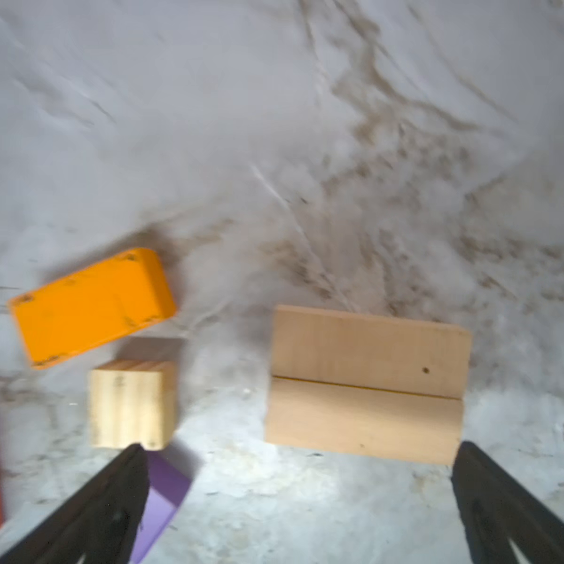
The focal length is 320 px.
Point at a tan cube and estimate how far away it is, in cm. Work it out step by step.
Pixel: (131, 386)
Endpoints: (90, 404), (175, 405)
Apparent size = √((175 - 90)² + (405 - 404)²) = 85 px
Physical size ≈ 3.3 cm
Distance from the camera = focal length × physical size / apparent size = 320 × 3.3 / 85 = 12.4 cm
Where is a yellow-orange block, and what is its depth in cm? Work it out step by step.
Pixel: (112, 298)
Endpoints: (22, 335), (165, 277)
Apparent size = √((165 - 22)² + (335 - 277)²) = 154 px
Physical size ≈ 6.0 cm
Distance from the camera = focal length × physical size / apparent size = 320 × 6.0 / 154 = 12.5 cm
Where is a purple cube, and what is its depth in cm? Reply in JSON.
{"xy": [168, 484], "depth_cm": 13.2}
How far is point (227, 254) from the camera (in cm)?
13.6
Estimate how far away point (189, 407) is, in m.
0.14
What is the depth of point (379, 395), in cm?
12.2
